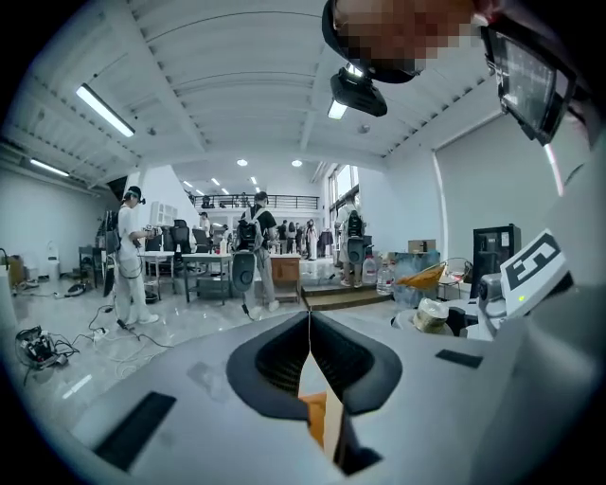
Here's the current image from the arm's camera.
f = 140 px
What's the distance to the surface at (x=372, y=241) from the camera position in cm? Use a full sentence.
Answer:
The distance from the camera to the surface at (x=372, y=241) comes out to 336 cm.
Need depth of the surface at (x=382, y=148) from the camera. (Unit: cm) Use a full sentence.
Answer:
The surface at (x=382, y=148) is at a depth of 229 cm.
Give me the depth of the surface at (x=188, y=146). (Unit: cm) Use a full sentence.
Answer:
The distance between the lens and the surface at (x=188, y=146) is 189 cm.
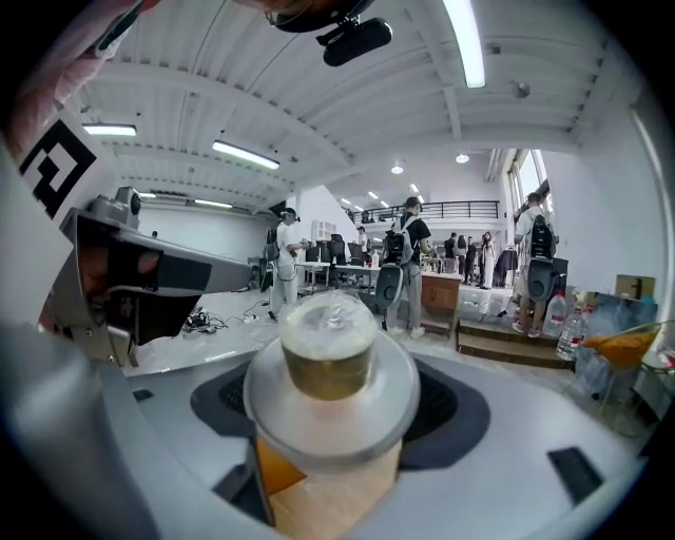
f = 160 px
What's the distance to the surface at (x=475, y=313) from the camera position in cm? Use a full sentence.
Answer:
The distance from the camera to the surface at (x=475, y=313) comes out to 161 cm.
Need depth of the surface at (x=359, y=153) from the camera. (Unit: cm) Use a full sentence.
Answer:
The surface at (x=359, y=153) is at a depth of 240 cm.
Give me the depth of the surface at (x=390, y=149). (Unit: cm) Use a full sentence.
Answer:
The distance between the lens and the surface at (x=390, y=149) is 208 cm.
